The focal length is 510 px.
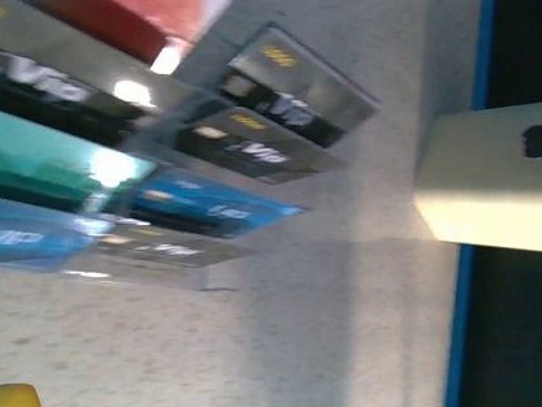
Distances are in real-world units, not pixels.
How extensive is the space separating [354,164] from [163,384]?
0.25 meters

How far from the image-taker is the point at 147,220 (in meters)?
0.25

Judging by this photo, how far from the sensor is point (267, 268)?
1.192 feet

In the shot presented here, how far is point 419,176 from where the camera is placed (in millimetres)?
545

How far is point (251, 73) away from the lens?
0.20 m

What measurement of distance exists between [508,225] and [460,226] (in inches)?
2.17

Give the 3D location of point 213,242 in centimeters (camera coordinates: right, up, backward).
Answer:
(-2.8, -2.0, -25.4)

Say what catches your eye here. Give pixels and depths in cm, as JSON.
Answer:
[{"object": "credit cards", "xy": [64, 138], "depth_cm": 17.6}]

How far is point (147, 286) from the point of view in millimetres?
285

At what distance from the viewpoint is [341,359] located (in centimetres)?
43.9

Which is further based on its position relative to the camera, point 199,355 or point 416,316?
point 416,316

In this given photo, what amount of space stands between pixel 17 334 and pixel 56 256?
43 mm

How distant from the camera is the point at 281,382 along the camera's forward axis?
1.235 feet

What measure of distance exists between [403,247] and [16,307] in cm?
39.3

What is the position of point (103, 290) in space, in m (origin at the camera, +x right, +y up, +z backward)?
(-0.087, -0.046, -0.265)

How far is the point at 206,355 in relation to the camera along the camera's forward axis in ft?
1.05

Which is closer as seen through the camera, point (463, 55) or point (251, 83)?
point (251, 83)

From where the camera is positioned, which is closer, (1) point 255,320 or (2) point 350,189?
(1) point 255,320
